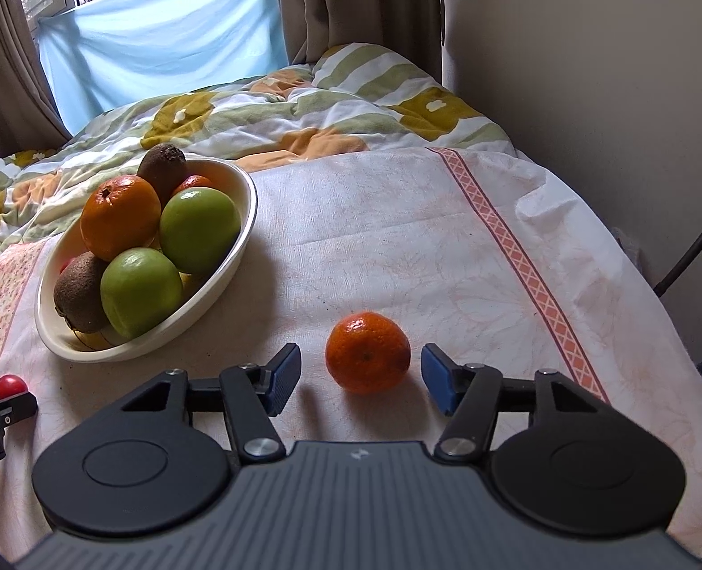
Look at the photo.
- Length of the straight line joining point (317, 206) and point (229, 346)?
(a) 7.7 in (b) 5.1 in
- (b) 5.1 in
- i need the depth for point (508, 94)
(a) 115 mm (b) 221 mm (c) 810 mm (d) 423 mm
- (c) 810 mm
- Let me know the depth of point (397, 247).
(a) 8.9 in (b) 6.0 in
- (a) 8.9 in
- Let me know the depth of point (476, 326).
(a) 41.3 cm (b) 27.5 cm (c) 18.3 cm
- (c) 18.3 cm
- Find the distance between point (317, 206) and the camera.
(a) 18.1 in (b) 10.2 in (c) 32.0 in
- (b) 10.2 in
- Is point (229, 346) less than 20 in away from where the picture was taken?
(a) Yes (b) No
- (a) Yes
